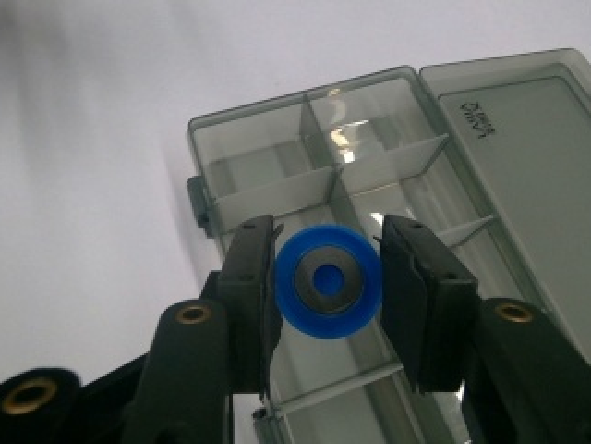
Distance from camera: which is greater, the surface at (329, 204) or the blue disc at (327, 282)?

the surface at (329, 204)

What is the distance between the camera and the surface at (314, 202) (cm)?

23 centimeters

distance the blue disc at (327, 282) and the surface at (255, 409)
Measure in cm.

13 centimeters

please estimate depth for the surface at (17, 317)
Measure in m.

0.20 meters

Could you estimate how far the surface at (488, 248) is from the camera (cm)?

23 centimeters

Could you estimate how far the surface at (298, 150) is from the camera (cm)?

25 centimeters

